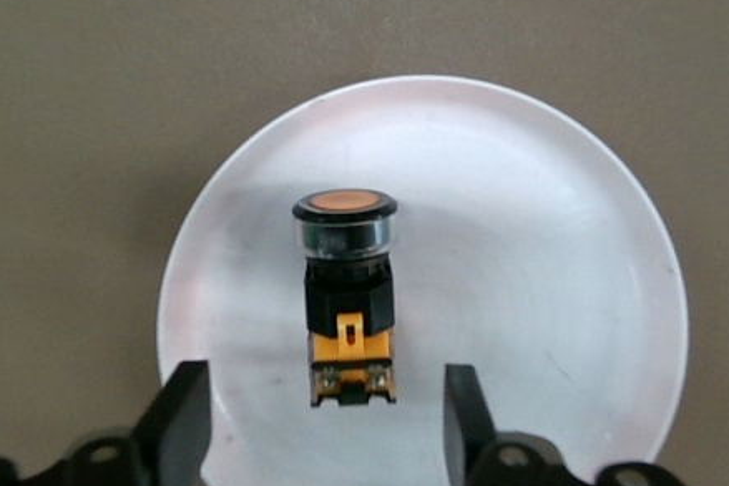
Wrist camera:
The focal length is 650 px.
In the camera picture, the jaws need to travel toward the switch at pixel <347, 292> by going up.
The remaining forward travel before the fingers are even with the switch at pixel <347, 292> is 4.0 cm.
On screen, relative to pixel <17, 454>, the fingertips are higher.
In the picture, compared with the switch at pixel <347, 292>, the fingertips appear lower.
